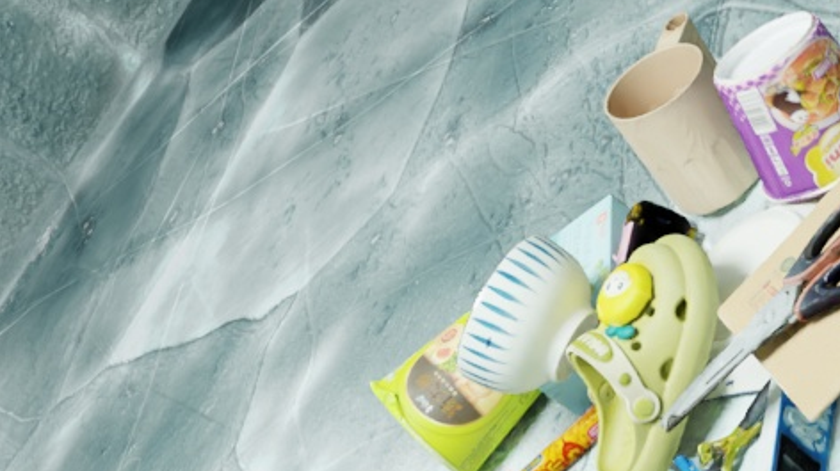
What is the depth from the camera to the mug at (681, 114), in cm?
124.7
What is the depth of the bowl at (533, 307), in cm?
115.7
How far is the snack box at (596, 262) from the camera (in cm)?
125.7
